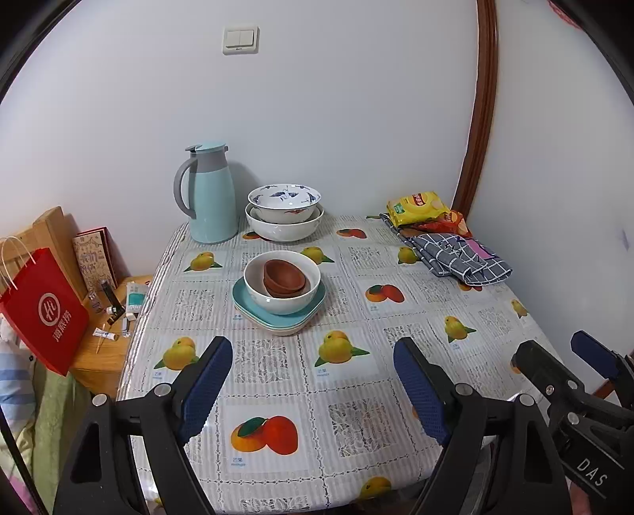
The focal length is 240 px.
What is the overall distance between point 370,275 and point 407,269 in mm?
104

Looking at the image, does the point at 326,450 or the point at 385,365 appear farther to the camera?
the point at 385,365

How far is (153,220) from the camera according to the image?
2.016 ft

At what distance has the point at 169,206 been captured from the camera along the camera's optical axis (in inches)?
23.81

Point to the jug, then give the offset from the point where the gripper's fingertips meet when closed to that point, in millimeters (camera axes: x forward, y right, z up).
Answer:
[210, 194], offset (361, -229, 216)

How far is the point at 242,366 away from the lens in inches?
12.70

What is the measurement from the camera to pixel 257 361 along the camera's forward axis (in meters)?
0.333

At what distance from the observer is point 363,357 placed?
0.350 m

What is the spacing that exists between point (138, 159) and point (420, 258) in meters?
0.813

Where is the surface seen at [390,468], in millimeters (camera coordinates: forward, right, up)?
(218, 95, -236)

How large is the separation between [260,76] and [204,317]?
57.9 cm

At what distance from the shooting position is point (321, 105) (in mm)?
533

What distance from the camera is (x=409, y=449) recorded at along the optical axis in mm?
237

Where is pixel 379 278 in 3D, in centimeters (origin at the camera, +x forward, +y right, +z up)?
(50.6, 14.0, -0.6)

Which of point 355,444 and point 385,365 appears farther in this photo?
point 385,365

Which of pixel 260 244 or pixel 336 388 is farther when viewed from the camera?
pixel 260 244

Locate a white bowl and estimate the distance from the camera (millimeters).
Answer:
(283,306), 345 millimeters

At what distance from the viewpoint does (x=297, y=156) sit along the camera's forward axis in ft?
2.015

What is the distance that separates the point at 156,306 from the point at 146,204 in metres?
0.386
